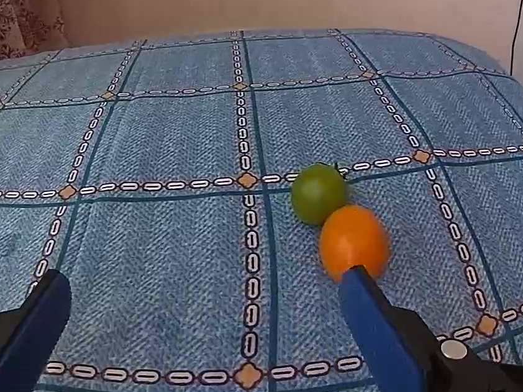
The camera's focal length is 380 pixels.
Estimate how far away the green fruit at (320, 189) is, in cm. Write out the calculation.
True size ≈ 3.5 cm
Edges: (293, 213), (340, 173)
Apparent size = √((340 - 293)² + (213 - 173)²) = 62 px
Depth = focal length × true size / apparent size = 380 × 3.5 / 62 = 21.5 cm
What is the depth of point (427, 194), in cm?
21.8
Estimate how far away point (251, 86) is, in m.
0.349
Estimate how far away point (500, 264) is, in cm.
16.8
